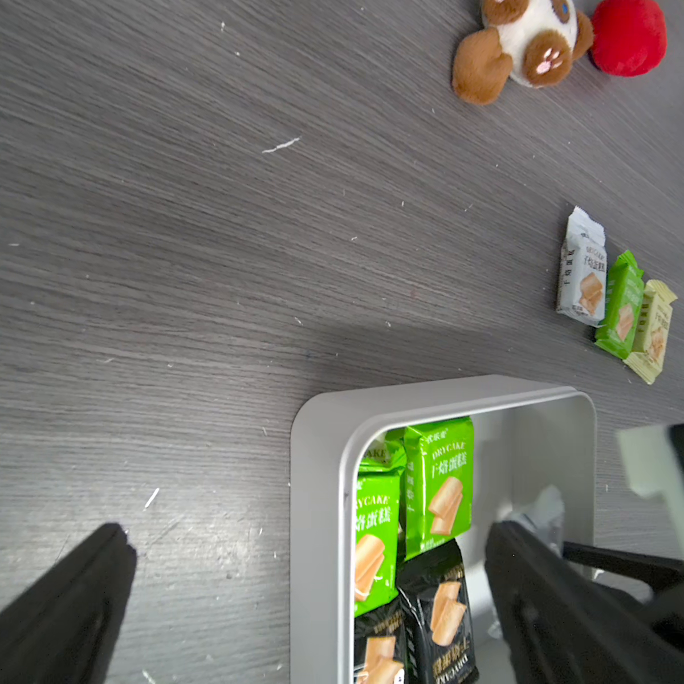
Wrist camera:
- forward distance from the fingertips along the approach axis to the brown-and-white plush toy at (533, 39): 23.2 centimetres
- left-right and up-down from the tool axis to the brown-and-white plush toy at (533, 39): 15.0 centimetres to the right and 13.5 centimetres up
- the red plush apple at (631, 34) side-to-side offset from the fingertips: 26.6 centimetres to the right
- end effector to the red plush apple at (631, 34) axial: 30.7 centimetres
